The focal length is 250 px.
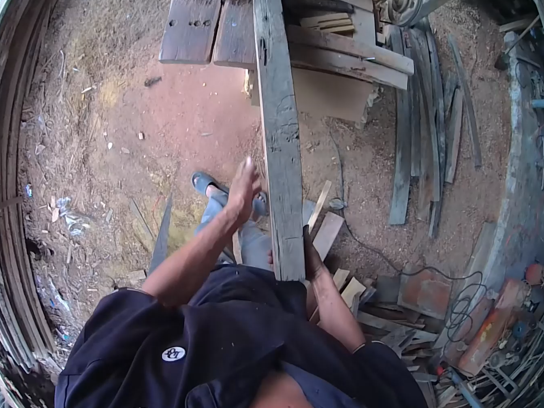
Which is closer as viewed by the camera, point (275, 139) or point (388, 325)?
point (275, 139)

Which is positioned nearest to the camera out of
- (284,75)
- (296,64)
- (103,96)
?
(284,75)

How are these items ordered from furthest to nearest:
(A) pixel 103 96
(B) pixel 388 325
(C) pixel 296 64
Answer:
1. (B) pixel 388 325
2. (A) pixel 103 96
3. (C) pixel 296 64

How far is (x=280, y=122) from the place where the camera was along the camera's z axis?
0.512 meters

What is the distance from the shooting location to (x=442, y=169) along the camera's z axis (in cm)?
136.2

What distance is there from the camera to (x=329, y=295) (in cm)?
53.1

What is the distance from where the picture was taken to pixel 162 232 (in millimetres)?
1283

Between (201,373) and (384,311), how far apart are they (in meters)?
1.736

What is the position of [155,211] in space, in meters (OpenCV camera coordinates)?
(-0.692, 0.048, 1.364)

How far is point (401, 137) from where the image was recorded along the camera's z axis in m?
1.375

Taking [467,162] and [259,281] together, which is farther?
[467,162]

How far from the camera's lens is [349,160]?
137.1 centimetres

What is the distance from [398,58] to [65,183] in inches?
76.49

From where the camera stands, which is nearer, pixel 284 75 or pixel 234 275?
pixel 284 75

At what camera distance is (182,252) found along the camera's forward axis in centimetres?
43.1

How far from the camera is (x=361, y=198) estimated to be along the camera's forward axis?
1.441 metres

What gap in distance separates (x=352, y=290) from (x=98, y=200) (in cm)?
166.1

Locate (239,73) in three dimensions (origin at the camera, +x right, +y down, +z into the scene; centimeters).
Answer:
(-16.7, -69.0, 118.6)

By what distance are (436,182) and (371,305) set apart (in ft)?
3.035

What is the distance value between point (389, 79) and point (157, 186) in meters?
1.259

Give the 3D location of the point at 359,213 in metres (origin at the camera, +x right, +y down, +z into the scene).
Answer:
(0.539, 0.060, 1.473)

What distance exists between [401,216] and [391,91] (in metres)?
0.798

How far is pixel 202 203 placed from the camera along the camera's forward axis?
135.4 cm
